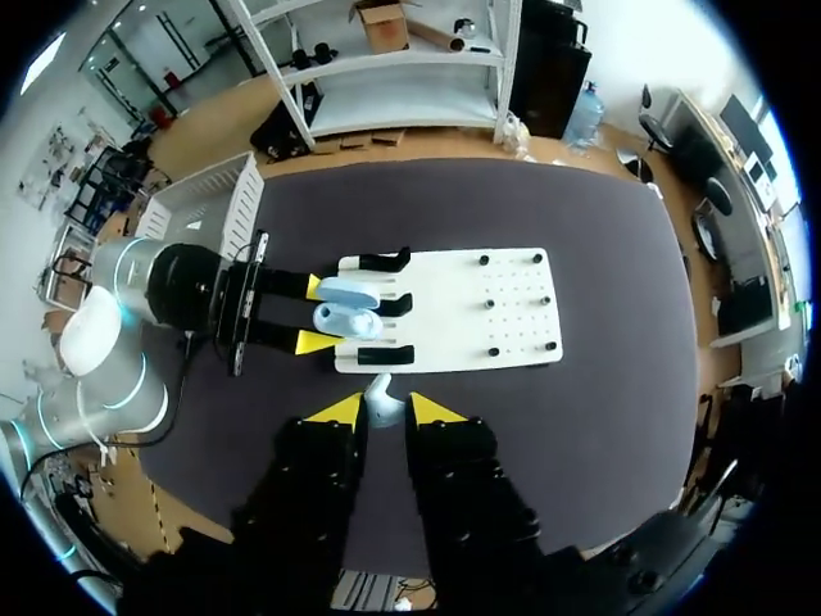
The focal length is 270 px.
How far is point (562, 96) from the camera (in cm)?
98.1
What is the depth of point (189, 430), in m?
0.330
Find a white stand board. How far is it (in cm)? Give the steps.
Position in the image: (475, 308)
Edges: (442, 252), (449, 371)
Size in the image = √((449 - 442)² + (371 - 252)²) = 119 px
Actual size ≈ 15.6 cm
Depth = focal length × actual size / size in the image = 270 × 15.6 / 119 = 35.4 cm
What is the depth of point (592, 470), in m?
0.250
